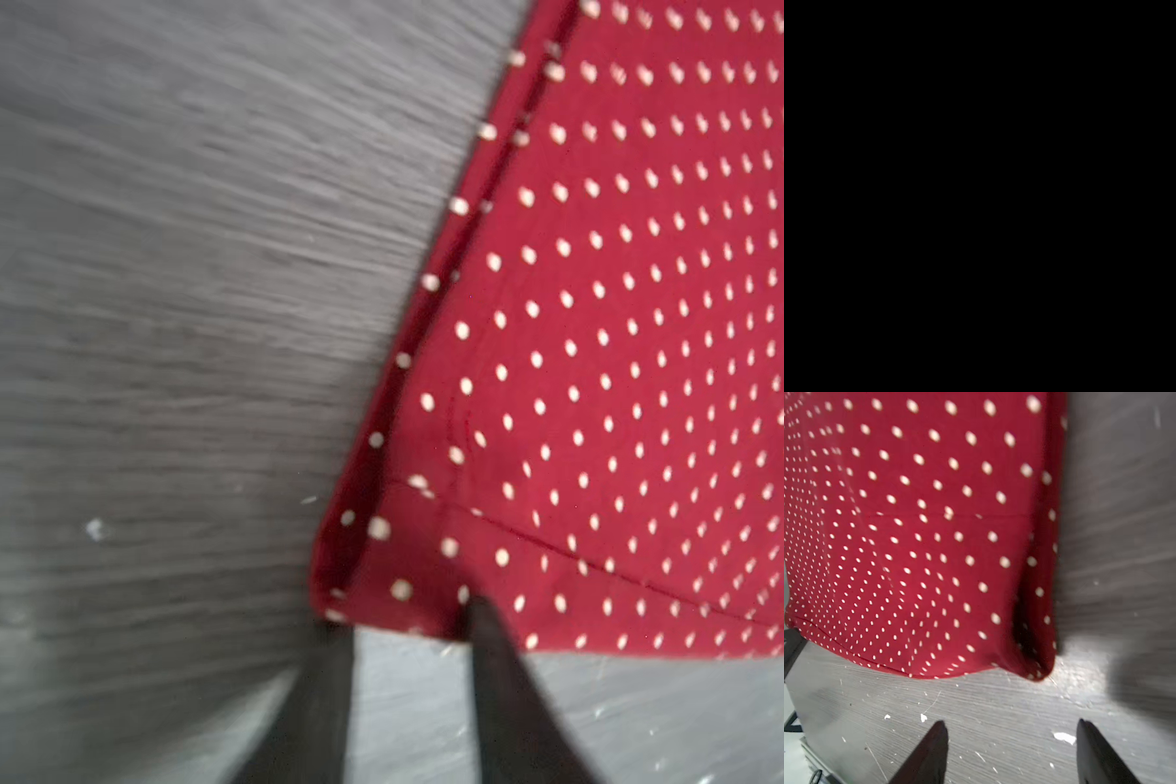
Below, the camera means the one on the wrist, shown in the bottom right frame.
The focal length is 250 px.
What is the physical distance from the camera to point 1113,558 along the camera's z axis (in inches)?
3.32

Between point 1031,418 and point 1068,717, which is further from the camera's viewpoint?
point 1068,717

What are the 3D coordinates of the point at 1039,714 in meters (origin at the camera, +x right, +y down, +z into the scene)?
(0.031, 0.063, 0.126)

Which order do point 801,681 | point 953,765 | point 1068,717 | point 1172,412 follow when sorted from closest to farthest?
point 1172,412 → point 1068,717 → point 953,765 → point 801,681

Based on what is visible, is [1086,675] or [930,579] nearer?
[1086,675]

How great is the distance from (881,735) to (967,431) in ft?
1.007

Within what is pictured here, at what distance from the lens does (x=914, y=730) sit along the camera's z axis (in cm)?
23.0

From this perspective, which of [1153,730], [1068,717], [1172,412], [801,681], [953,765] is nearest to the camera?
[1172,412]

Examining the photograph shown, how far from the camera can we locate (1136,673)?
0.087 meters

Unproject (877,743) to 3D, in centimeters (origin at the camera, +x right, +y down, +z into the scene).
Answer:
(-11.6, 17.1, 30.6)

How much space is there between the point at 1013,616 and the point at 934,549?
4.8 centimetres

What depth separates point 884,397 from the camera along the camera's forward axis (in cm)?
10.7

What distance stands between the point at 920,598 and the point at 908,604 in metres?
0.022

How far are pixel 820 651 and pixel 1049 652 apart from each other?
0.370 meters

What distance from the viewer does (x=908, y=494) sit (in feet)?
0.391

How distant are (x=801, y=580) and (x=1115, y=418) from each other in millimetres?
329

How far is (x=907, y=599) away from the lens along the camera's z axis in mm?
166

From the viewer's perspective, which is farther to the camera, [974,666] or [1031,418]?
[974,666]

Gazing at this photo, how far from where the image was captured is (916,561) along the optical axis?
13.3cm

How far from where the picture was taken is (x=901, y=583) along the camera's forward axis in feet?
0.503

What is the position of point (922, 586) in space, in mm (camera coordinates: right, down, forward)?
(-30, 0, 140)

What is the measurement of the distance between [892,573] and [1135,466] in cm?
13.1

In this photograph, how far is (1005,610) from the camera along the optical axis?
3.91 inches
